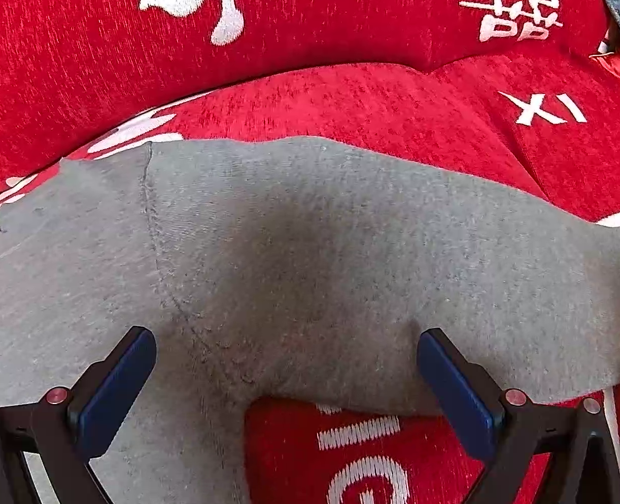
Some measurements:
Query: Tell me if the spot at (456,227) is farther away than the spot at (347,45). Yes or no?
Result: No.
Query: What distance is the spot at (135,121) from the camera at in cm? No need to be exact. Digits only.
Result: 26
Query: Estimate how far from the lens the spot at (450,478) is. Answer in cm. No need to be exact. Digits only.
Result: 10
